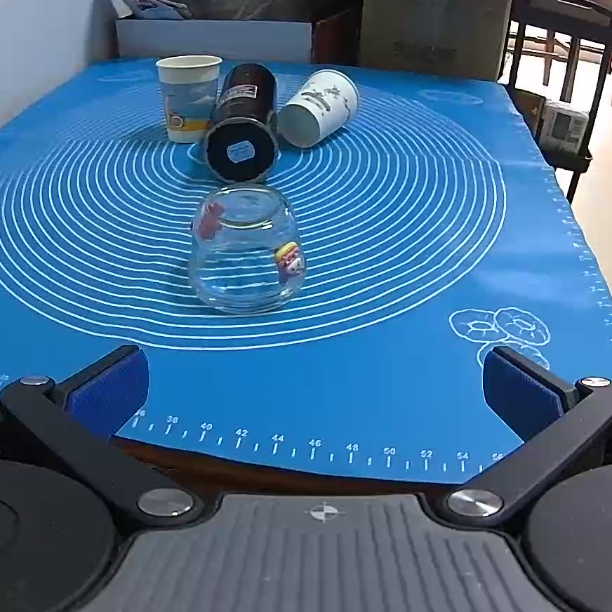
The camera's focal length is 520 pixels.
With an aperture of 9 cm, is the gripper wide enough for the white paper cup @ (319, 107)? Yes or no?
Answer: yes
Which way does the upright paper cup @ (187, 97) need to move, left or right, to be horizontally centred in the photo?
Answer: right
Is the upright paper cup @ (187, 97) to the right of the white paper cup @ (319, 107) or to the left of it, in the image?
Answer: left
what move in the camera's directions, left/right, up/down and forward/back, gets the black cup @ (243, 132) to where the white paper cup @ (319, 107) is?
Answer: right 6.6 cm, up 3.8 cm, forward 6.9 cm
